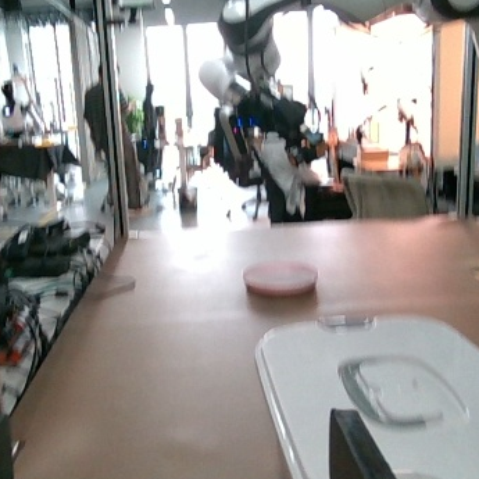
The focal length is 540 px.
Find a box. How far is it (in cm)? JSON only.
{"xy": [439, 419], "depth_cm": 45.4}
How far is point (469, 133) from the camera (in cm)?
183.4
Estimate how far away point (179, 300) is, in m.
1.224
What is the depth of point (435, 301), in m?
1.128
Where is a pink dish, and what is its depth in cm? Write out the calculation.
Position in the image: (281, 278)
Edge pixels: (243, 279), (317, 279)
Size in the image = 317 - 243 = 74 px
Physical size ~ 17.4 cm
Distance from the camera = focal length * physical size / size in the image = 540 * 17.4 / 74 = 127.0 cm
